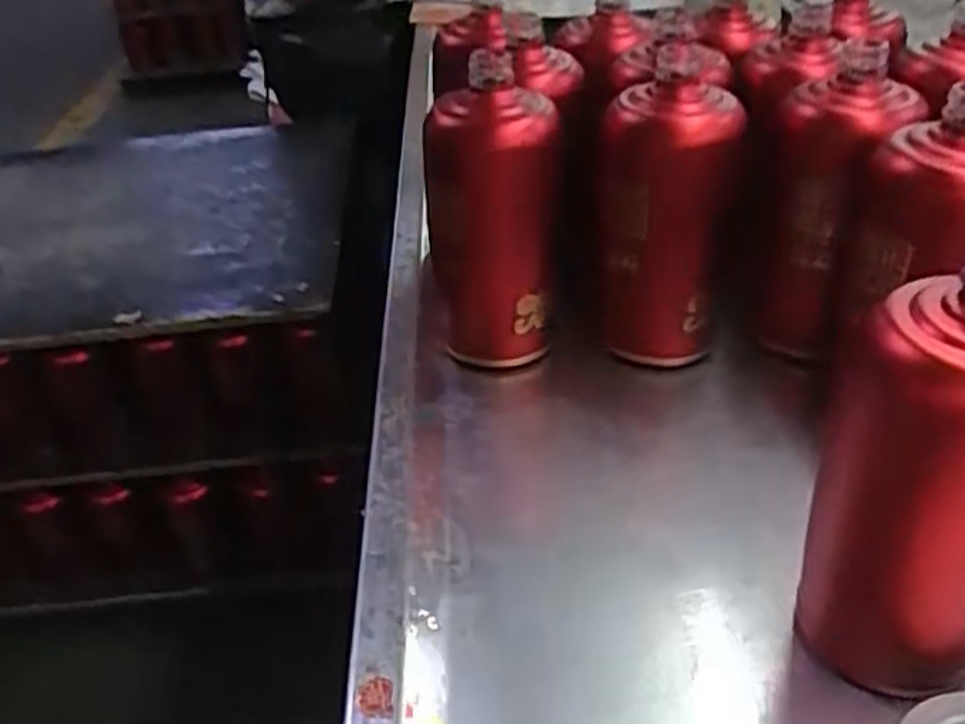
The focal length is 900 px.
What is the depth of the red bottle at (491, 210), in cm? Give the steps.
Endpoints: (491, 51), (491, 368)
Actual size ~ 20.2 cm
Size in the image = 368 - 51 = 317 px
Depth = focal length * actual size / size in the image = 900 * 20.2 / 317 = 57.4 cm
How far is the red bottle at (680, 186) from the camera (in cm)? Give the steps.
Endpoints: (676, 45), (649, 365)
Actual size ~ 20.0 cm
Size in the image = sqrt((676 - 649)**2 + (365 - 45)**2) = 321 px
Depth = focal length * actual size / size in the image = 900 * 20.0 / 321 = 56.1 cm
